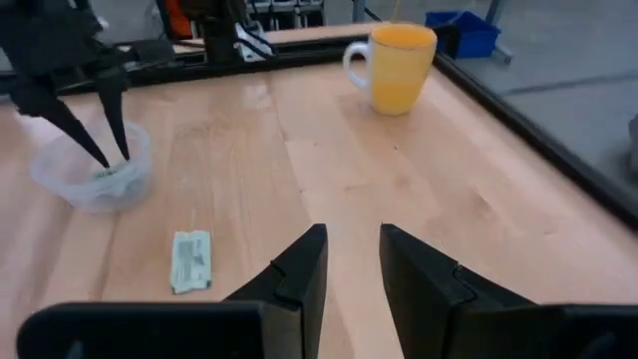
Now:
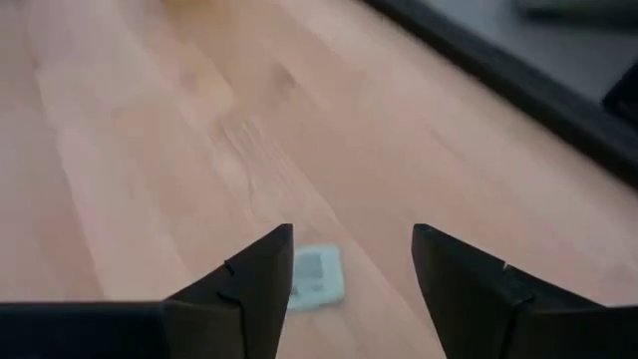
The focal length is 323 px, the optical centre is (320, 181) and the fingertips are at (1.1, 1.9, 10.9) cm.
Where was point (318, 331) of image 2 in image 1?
out of view
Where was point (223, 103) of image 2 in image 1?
[431, 209]
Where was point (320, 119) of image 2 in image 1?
[514, 245]
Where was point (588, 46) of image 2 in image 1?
out of view
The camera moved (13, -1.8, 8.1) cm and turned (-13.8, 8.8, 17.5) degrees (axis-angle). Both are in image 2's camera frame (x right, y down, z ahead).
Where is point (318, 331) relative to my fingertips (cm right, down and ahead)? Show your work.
Same point in image 1: out of view, so can't triangulate
Depth ~ 16.6 cm
Right of the camera = (x - centre x) * depth / focal length = (318 - 320) * 16.6 / 323 = -0.1 cm
Down from the camera = (y - centre y) * depth / focal length = (331 - 181) * 16.6 / 323 = 7.7 cm
Offset = (right, down, depth) - fingertips = (-0.1, 7.7, 16.6) - (1.1, 1.9, 10.9) = (-1.2, 5.8, 5.7) cm
Between the fingers? no
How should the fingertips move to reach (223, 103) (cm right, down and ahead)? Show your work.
Same point in image 1: (431, 209)
Lens distortion: small
Corrected for the turn = (431, 209) rotated by (13.8, -8.8, -17.5) degrees = (371, 105)
Disparity in x = 371 - 223 = 148 px
Pixels from centre = 371 - 320 = 51 px
Depth = (focal length * move right - pixels from centre * move ahead) / disparity = (323 * 13 - 51 * 8.1) / 148 = (4199 - 413.1) / 148 = 3785.9 / 148 = 25.6 cm
Right of the camera = (x - centre x) * depth / focal length = (223 - 320) * 25.6 / 323 = -7.7 cm
Down from the camera = (y - centre y) * depth / focal length = (103 - 181) * 25.6 / 323 = -6.2 cm
Offset = (right, down, depth) - fingertips = (-7.7, -6.2, 25.6) - (1.1, 1.9, 10.9) = (-8.8, -8.1, 14.7) cm
Between the fingers? no
